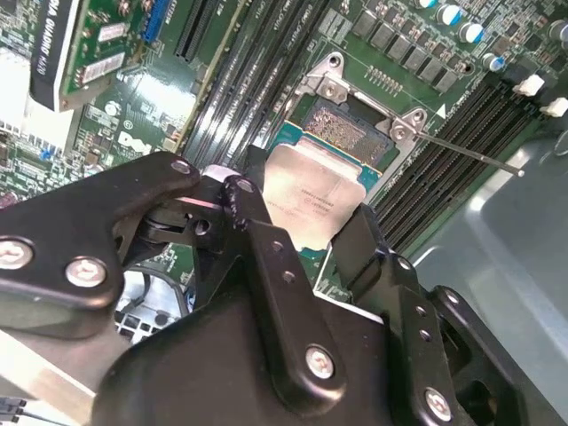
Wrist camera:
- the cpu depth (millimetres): 142
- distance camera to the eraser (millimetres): not in frame
